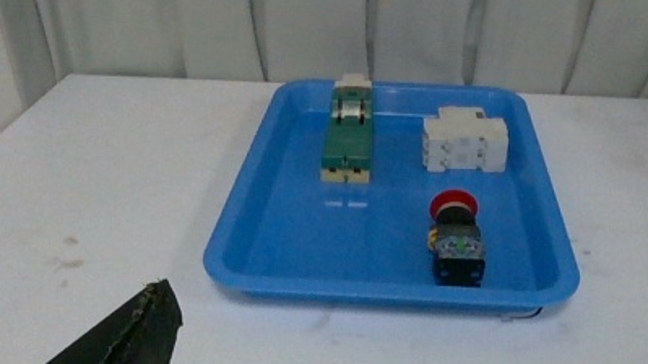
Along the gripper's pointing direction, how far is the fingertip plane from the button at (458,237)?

29.9 cm

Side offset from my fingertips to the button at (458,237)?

Right: 5.6 cm

